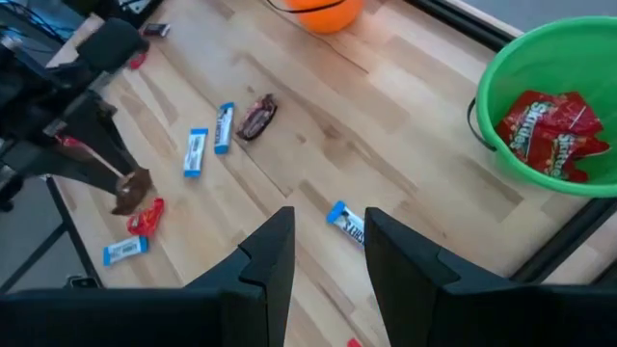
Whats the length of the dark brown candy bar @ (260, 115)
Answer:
3.4 inches.
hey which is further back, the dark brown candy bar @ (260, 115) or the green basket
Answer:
The dark brown candy bar.
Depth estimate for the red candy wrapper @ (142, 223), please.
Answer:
21.4 inches.
